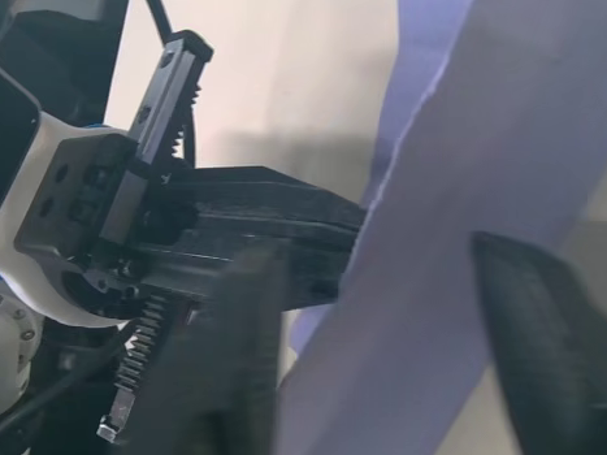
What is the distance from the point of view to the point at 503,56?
0.288 feet

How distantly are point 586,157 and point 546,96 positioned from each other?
1.7 cm

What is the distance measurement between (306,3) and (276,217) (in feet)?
0.534

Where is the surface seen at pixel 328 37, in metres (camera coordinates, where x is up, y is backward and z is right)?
(0.084, -0.219, 0.011)

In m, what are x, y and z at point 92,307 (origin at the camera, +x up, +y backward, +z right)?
(-0.023, -0.155, -0.062)

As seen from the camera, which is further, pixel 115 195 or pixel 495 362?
pixel 115 195

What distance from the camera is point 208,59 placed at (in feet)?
0.515

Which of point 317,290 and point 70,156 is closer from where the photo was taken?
point 317,290

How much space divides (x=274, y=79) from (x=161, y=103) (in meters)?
0.117

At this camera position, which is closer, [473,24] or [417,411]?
[473,24]

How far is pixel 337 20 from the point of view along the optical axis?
21.4 cm

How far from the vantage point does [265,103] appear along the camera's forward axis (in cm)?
26.1

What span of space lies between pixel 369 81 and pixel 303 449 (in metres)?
0.132

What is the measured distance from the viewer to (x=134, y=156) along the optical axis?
0.138 m

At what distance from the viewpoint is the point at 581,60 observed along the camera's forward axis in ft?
0.314

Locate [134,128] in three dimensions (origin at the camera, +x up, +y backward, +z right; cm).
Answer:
(2.9, -15.0, -4.9)

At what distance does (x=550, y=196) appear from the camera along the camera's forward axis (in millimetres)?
101

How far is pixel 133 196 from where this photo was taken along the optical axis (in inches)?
5.41

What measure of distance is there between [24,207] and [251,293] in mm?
87

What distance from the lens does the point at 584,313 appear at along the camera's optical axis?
0.067 metres
